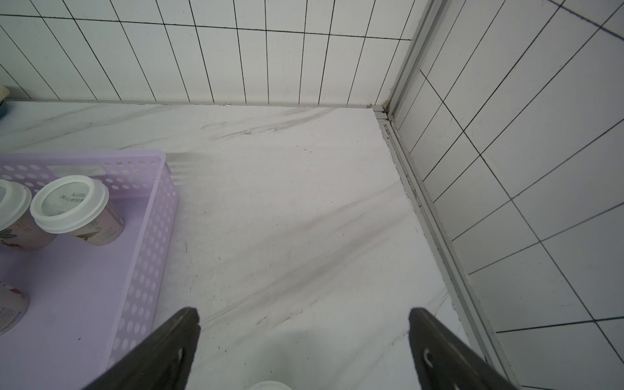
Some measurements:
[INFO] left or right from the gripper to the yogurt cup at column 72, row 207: Left
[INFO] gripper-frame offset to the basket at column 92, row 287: Left: 273mm, down: 136mm, forward: 135mm
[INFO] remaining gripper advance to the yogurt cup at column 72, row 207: 167mm
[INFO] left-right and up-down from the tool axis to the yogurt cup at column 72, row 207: Left: 285mm, down: 44mm
